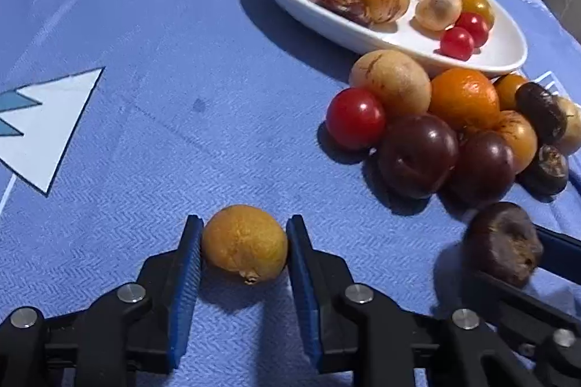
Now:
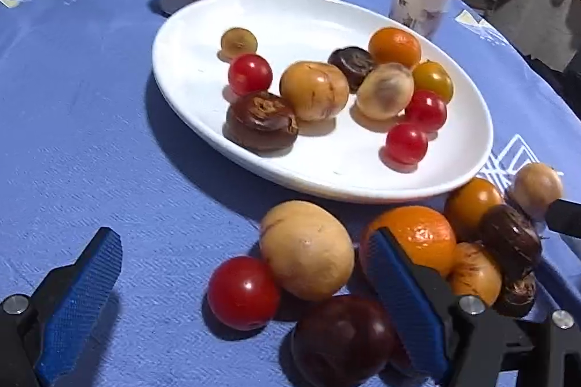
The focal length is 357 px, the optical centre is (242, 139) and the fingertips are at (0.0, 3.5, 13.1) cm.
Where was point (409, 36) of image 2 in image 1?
out of view
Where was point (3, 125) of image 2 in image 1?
[109, 9]
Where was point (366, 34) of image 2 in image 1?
out of view
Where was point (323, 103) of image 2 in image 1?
[390, 3]
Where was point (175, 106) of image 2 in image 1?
out of view
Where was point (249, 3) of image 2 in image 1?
out of view
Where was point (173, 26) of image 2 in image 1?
out of view
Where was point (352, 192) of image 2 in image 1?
[420, 54]
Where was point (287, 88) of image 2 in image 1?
out of view
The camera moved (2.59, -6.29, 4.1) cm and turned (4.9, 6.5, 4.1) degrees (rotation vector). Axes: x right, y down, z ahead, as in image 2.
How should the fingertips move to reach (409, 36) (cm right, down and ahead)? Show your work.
Same point in image 1: out of view, so can't triangulate
Depth ≈ 26.7 cm
Right of the camera ≈ 14.0 cm
Down from the camera ≈ -8.6 cm
From the fingertips = (right, down, depth) - fingertips = (14.0, -8.6, 26.7) - (0.0, 3.5, 13.1) = (14.0, -12.1, 13.6) cm
Between the fingers? no
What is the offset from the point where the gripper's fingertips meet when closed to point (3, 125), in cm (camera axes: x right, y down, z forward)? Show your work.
Same point in image 1: (109, 9)
Lens distortion: too large to triangulate
Depth ≈ 20.7 cm
Right of the camera ≈ -16.6 cm
Down from the camera ≈ -0.9 cm
From the fingertips = (right, down, depth) - fingertips = (-16.6, -0.9, 20.7) - (0.0, 3.5, 13.1) = (-16.6, -4.4, 7.6) cm
Between the fingers? no
